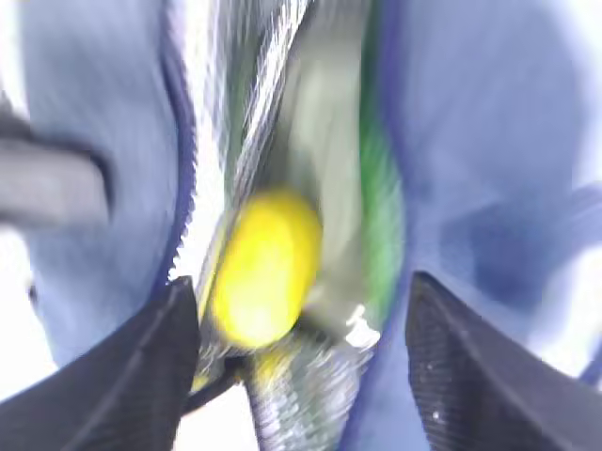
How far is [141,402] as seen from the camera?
8.4 cm

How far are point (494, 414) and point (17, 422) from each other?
69 millimetres

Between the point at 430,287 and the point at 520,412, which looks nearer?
the point at 520,412

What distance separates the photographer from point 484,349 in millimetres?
82

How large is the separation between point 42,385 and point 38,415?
1.0 centimetres

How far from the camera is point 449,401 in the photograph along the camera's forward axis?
93mm

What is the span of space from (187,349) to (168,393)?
0.013 m

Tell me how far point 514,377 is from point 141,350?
0.210 feet

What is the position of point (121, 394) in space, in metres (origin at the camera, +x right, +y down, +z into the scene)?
(-0.029, 0.030, 0.075)

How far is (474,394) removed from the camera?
79mm

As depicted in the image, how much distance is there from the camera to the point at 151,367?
8.9cm

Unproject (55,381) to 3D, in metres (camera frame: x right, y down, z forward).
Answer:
(-0.040, 0.028, 0.075)

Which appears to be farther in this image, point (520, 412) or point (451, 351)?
point (451, 351)

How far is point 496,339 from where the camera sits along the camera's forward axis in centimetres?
8.7

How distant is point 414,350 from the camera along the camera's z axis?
114 millimetres

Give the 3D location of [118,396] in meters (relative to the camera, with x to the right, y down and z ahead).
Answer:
(-0.029, 0.030, 0.074)

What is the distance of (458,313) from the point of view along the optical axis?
0.096 metres

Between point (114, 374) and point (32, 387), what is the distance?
0.012m

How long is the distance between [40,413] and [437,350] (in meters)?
0.073

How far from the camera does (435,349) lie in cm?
9.9
